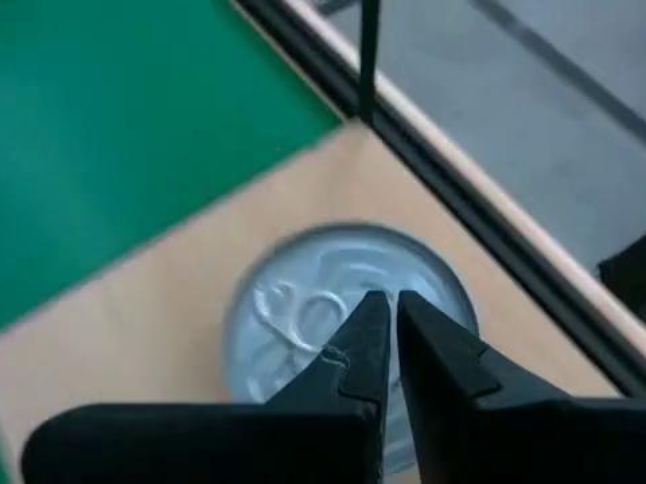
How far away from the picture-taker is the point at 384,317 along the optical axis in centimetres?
8.8

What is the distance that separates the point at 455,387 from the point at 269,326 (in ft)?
0.259

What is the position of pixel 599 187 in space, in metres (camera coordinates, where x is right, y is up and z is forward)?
(0.799, 0.158, 1.199)

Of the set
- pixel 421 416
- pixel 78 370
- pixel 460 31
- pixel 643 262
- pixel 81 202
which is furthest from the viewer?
pixel 460 31

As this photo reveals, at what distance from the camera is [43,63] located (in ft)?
1.020

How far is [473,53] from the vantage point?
56.10 inches

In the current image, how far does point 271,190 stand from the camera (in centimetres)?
20.4

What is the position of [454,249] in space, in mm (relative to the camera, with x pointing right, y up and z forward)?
(56, -3, 184)

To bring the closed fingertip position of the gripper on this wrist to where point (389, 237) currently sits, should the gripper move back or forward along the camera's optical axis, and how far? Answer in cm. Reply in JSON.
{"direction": "forward", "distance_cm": 2.8}

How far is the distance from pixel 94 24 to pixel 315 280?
0.991ft

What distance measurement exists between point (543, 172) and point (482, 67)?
42.6 cm

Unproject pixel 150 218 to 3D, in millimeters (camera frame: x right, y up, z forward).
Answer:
(-98, 13, 256)

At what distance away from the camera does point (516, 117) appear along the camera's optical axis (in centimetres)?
130.7

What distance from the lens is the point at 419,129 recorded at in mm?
246

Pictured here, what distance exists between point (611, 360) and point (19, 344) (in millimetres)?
251

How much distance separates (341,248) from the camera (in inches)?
5.43

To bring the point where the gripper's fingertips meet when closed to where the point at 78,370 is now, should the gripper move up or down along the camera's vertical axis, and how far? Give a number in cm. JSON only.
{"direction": "down", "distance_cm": 3.2}

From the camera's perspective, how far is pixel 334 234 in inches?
5.48

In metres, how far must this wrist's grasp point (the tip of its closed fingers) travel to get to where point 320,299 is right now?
0.032

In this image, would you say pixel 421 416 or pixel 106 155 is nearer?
pixel 421 416

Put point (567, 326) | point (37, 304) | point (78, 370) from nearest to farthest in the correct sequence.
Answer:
point (78, 370)
point (567, 326)
point (37, 304)

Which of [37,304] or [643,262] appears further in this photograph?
[643,262]

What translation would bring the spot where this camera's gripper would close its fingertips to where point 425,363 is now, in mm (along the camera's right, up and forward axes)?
(0, -4, -31)

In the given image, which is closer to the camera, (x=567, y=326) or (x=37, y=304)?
(x=567, y=326)

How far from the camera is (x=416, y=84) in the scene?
54.24 inches

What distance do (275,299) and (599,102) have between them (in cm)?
155.9

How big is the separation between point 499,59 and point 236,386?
5.116 ft
